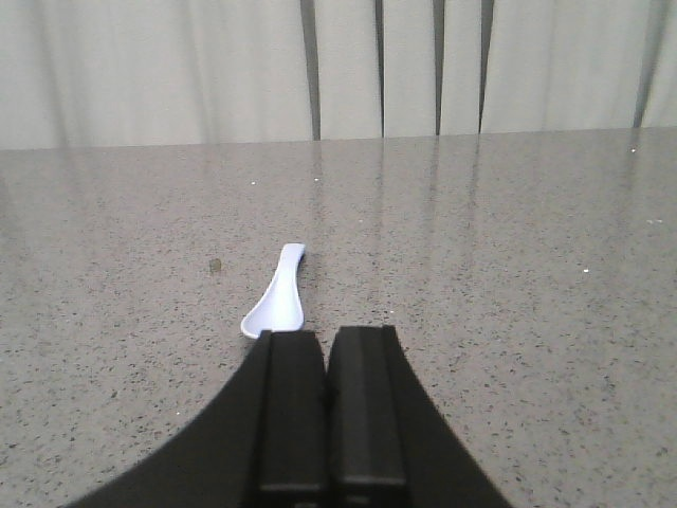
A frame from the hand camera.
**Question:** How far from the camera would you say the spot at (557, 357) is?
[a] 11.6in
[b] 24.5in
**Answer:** a

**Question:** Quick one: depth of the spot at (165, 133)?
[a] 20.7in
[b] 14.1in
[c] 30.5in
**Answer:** c

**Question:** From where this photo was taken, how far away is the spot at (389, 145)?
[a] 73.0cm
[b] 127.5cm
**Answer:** a

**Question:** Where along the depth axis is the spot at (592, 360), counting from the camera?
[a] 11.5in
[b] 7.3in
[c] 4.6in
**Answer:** a

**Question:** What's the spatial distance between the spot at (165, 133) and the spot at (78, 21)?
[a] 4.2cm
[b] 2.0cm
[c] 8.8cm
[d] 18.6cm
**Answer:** d

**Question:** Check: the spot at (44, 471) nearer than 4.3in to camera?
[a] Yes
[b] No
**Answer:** b

